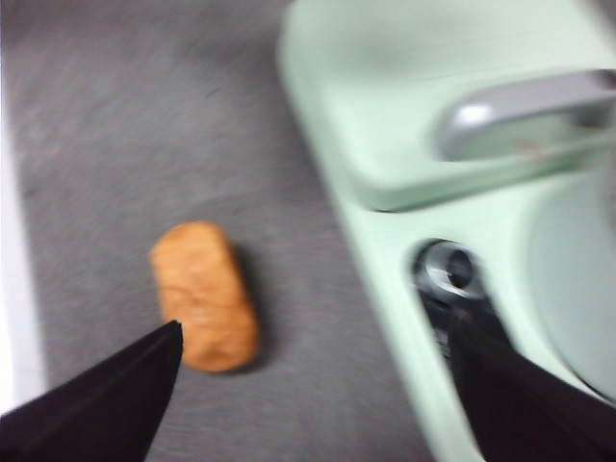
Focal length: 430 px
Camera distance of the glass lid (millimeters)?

I can't see the glass lid here.

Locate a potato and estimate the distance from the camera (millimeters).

203,294, 262 mm

